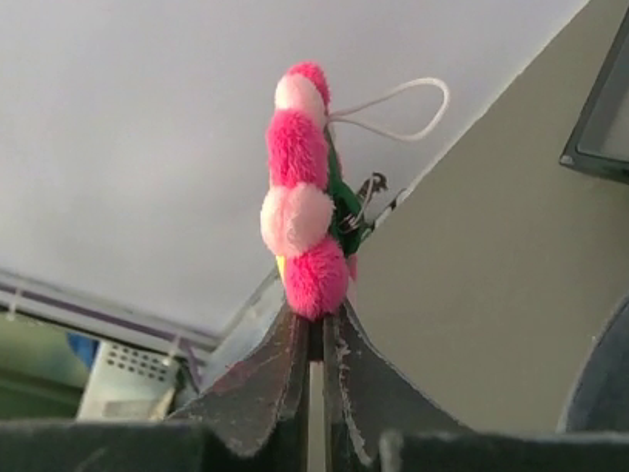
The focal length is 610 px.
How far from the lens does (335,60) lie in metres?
0.374

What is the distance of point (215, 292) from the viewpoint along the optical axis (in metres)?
0.628

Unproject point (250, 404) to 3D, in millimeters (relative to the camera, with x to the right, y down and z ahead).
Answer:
(-8, 22, 81)

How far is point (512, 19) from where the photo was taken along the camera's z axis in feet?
1.060

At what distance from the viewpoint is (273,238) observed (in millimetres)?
120

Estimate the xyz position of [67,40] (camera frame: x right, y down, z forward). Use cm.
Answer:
(-15.9, -12.6, 38.9)

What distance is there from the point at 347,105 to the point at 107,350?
0.456 meters

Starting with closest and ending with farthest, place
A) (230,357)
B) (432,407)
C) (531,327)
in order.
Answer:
(432,407)
(531,327)
(230,357)

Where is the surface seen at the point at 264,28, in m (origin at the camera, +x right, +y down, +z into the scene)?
(-0.030, -0.125, 0.362)

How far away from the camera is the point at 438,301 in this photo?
289mm

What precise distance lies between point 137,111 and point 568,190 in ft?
1.025

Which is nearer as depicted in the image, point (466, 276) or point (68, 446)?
point (68, 446)

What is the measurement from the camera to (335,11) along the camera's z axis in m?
0.346

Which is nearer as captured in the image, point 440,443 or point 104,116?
point 440,443

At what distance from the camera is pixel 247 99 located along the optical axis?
41.0cm

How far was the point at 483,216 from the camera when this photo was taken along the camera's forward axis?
27.6cm

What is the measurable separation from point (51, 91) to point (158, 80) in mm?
82

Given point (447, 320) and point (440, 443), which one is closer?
point (440, 443)

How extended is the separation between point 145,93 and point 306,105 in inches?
12.43

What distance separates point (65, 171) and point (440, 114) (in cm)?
30.9

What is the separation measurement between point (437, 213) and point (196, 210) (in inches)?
10.25

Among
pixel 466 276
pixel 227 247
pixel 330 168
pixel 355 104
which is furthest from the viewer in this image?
pixel 227 247

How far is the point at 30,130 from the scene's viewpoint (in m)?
0.461
